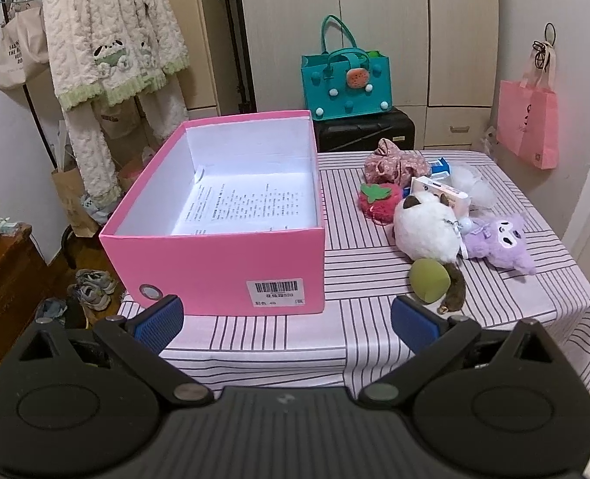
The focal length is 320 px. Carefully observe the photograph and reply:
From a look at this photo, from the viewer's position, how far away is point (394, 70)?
108.6cm

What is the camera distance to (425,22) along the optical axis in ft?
3.121

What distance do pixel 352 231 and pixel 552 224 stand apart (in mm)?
967

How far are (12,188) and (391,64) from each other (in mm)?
1626

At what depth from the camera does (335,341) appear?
0.955 feet

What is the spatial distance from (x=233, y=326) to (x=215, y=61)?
1.196 meters

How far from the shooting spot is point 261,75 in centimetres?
107.7

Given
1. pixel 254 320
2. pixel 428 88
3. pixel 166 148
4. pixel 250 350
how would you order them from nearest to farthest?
1. pixel 250 350
2. pixel 254 320
3. pixel 166 148
4. pixel 428 88

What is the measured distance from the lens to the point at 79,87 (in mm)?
641

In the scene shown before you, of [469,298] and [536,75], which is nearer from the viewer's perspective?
[469,298]

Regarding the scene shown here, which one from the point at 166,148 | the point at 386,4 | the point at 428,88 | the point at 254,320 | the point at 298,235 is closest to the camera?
the point at 298,235

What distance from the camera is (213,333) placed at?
0.305 meters

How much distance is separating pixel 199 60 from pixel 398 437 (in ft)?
4.482

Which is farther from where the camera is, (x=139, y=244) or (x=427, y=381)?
(x=139, y=244)

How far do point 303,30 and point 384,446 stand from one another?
121.0 centimetres

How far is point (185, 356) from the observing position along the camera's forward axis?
0.283 m

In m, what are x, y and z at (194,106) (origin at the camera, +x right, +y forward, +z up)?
(-0.425, 1.251, 0.564)

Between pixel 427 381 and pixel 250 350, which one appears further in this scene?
pixel 250 350

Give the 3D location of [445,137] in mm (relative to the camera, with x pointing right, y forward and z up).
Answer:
(676, 1282, 443)

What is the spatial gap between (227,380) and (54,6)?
956 millimetres

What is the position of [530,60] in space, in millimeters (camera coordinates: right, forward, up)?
(845, 785, 614)

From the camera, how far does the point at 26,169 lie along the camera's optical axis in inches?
40.24

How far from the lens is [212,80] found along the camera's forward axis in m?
1.182
